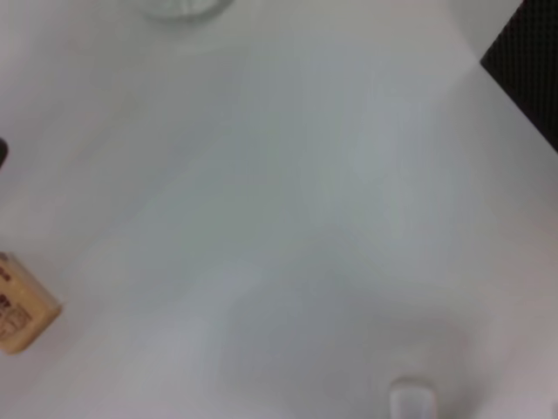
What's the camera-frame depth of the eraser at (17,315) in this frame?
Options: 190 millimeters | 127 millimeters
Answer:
190 millimeters
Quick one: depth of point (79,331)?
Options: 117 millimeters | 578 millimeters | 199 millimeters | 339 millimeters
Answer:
199 millimeters
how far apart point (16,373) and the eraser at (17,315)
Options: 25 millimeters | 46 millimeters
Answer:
25 millimeters
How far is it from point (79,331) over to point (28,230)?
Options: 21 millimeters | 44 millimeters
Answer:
44 millimeters
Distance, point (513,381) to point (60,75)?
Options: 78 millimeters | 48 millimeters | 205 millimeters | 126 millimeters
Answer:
205 millimeters
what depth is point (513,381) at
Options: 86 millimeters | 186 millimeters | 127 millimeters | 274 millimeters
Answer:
186 millimeters
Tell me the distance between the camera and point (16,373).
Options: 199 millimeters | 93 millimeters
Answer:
199 millimeters
